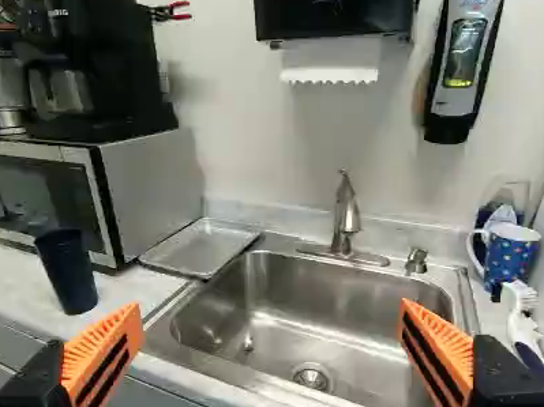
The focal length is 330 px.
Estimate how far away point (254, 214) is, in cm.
99.3
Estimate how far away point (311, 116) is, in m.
0.842
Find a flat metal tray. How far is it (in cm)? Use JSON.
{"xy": [201, 247], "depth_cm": 89.5}
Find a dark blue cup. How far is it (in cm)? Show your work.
Pixel: (66, 270)
Opposite edges: (53, 230), (87, 311)
Size in pixels = √((87 - 53)² + (311 - 230)²) = 88 px
Real size ≈ 17.4 cm
Distance = focal length · real size / size in pixels = 330 · 17.4 / 88 = 65.2 cm
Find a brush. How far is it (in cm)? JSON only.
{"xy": [529, 338], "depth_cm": 55.3}
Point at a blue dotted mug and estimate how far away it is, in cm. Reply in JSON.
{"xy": [511, 252], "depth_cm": 64.4}
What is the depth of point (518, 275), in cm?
65.3
